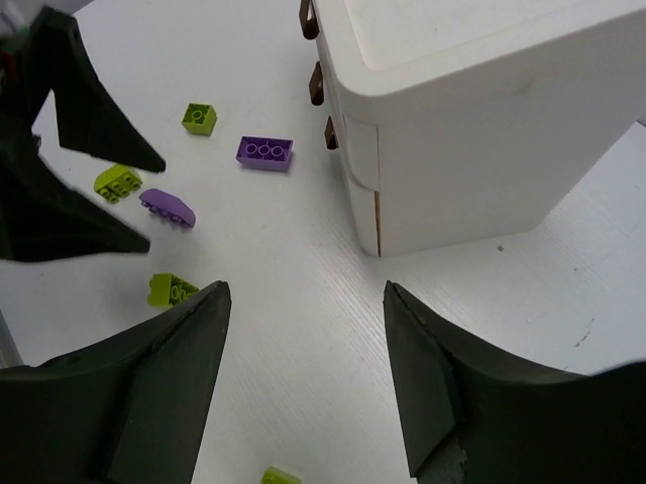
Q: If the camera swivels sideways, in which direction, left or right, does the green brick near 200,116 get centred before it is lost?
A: Left
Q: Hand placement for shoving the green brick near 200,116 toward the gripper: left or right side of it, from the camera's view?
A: Left
